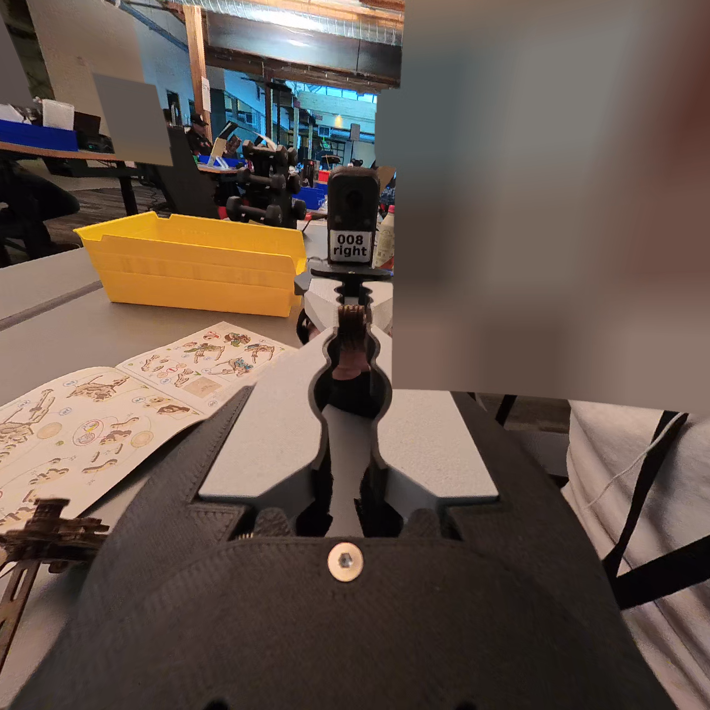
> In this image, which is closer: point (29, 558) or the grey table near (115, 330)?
That's point (29, 558).
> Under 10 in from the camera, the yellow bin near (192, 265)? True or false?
false
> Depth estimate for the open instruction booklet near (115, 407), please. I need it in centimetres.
Its depth is about 25.8 cm.
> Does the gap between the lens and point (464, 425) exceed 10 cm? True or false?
false
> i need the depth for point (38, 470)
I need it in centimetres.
21.1 cm from the camera.
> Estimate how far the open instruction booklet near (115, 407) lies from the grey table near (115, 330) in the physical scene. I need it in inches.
About 7.1 in.
